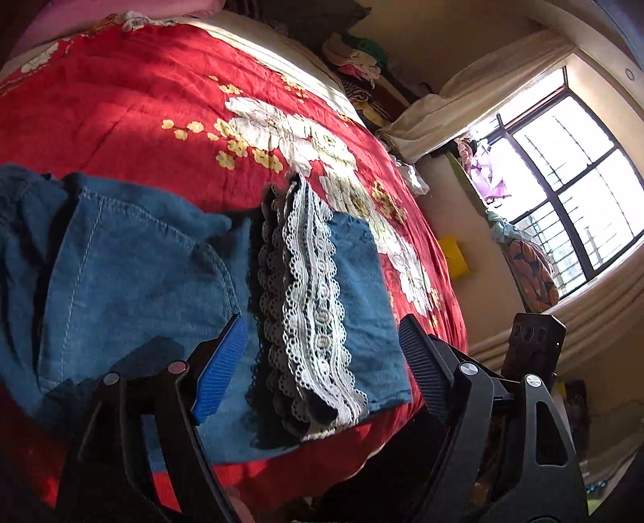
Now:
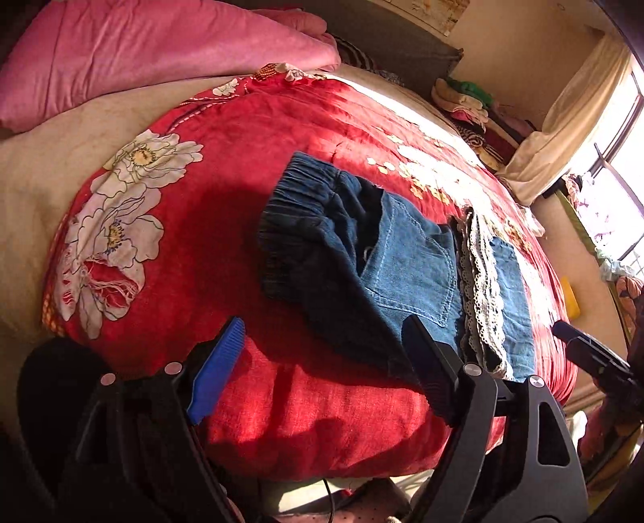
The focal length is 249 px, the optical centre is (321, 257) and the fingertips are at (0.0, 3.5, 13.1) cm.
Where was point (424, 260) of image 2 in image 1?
[169, 297]
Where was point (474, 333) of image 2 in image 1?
[287, 372]
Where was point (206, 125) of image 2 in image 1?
out of view
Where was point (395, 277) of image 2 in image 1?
[108, 343]
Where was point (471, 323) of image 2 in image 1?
[279, 357]
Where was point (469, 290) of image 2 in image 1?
[276, 307]
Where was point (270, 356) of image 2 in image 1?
out of view
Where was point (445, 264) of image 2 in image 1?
[217, 291]
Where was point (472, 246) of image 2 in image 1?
[291, 234]
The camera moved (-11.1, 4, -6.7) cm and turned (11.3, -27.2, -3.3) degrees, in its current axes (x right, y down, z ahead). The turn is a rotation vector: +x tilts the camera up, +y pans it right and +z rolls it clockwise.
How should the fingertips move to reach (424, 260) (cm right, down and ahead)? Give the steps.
Match in image 1: (169, 297)
Lens distortion: too large to triangulate
Estimated depth ≈ 20.0 cm
Right of the camera ≈ 8.8 cm
Down from the camera ≈ 0.3 cm
From the fingertips = (right, down, depth) - fingertips = (8.8, 0.3, 20.0) - (0.0, 3.5, 13.1) = (8.8, -3.2, 6.9) cm
Is that point where the fingertips would close? no
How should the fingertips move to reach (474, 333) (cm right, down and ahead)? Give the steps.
Match in image 1: (287, 372)
Lens distortion: noticeable, but triangulation still works here
With the camera's turn undone = (287, 372) rotated by (-11.3, 27.2, 3.3) degrees = (403, 448)
Disparity in y = 448 - 333 = 115 px
Pixels from centre = 448 - 257 = 191 px
Depth = (focal length * move down - pixels from centre * move ahead) / disparity = (249 * 4 - 191 * (-6.7)) / 115 = (996 - (-1279.7)) / 115 = 2275.7 / 115 = 19.8 cm
Right of the camera ≈ 14.8 cm
Down from the camera ≈ 7.4 cm
From the fingertips = (right, down, depth) - fingertips = (14.8, 7.4, 19.8) - (0.0, 3.5, 13.1) = (14.8, 3.9, 6.7) cm
Is that point where the fingertips would close? no
